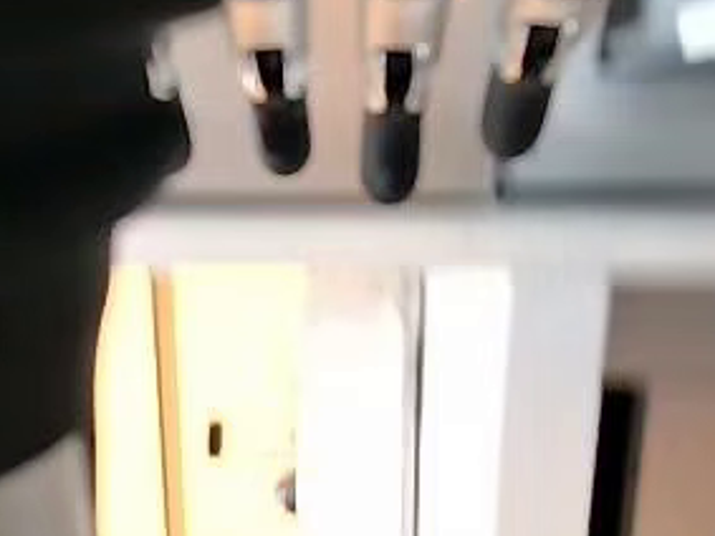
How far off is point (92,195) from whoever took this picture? 5.9 centimeters
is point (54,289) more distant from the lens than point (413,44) No
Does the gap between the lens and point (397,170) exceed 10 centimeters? Yes
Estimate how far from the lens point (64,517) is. 11.2 centimeters
